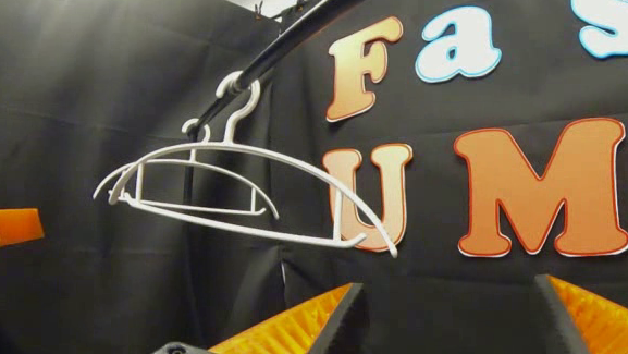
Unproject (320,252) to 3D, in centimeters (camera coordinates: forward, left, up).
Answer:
(93.3, -0.8, -22.7)

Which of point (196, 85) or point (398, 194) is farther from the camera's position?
point (196, 85)

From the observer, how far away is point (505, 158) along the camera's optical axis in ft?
1.887

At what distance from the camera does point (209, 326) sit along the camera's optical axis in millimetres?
909

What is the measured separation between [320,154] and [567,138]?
60.9cm

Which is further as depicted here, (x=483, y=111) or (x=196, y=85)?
(x=196, y=85)

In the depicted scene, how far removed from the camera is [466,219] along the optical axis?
628mm

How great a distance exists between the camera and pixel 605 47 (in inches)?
17.42

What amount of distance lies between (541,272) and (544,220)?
0.113m

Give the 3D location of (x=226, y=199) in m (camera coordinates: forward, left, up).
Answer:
(0.988, 0.253, -0.076)

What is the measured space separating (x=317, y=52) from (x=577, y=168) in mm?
807

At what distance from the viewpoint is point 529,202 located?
1.756 feet

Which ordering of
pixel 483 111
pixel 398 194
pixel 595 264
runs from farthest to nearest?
pixel 398 194, pixel 483 111, pixel 595 264

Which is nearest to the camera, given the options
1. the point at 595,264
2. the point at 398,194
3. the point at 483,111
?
the point at 595,264

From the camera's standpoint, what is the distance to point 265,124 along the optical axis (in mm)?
1051

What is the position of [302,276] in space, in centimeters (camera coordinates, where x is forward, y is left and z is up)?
(97.7, 5.0, -31.7)

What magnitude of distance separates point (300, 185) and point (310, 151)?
0.112 metres

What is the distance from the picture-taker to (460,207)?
0.637 meters

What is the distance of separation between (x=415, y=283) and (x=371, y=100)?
1.623 feet

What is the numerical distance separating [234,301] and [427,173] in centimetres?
69.1

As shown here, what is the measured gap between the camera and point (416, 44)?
0.760 metres

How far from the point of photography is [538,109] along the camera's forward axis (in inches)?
21.14

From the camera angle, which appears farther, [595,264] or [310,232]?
[310,232]
